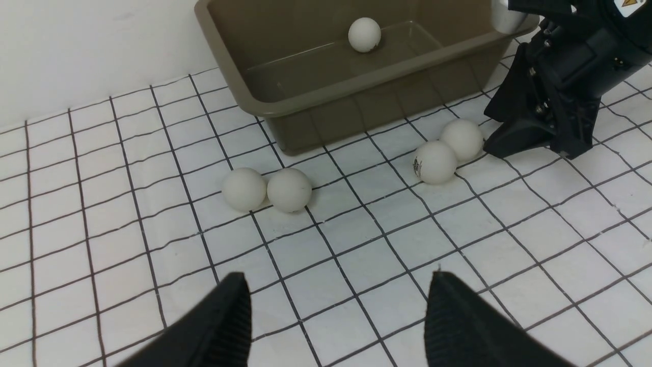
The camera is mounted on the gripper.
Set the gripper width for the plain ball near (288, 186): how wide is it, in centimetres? That'd be about 4.0 centimetres.
